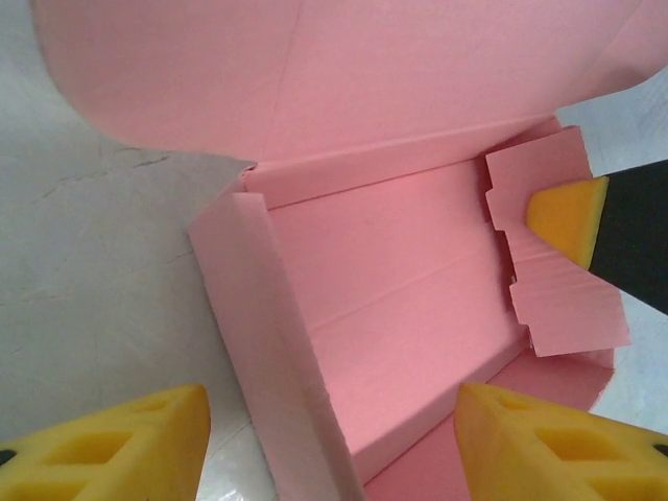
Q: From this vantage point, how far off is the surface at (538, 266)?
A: 0.183 metres
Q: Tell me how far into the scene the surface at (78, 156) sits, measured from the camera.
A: 0.103 metres
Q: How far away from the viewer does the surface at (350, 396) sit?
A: 0.142 metres
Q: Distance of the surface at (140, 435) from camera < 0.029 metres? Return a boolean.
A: False
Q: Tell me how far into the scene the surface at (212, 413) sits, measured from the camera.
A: 0.116 metres
